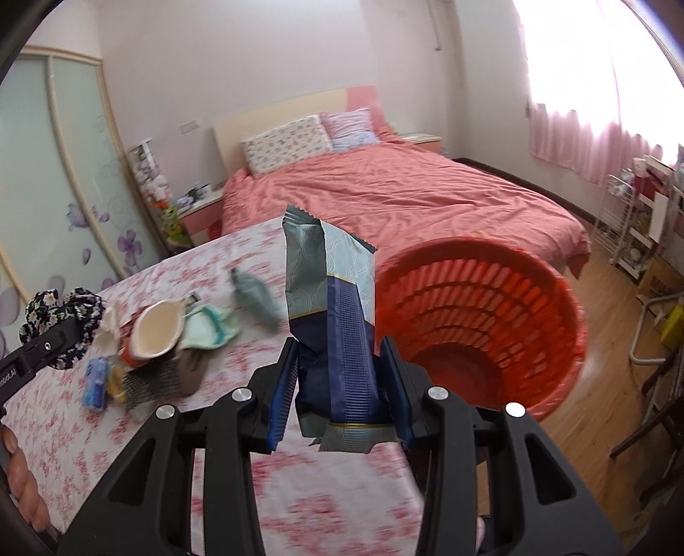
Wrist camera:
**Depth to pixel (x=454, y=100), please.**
That's 229.3cm.

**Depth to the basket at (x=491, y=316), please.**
That's 38.8cm.

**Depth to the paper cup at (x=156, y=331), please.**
That's 22.2cm.

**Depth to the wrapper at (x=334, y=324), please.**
That's 10.2cm.

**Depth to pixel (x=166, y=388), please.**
That's 21.0cm.

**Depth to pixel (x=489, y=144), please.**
That's 225.0cm.

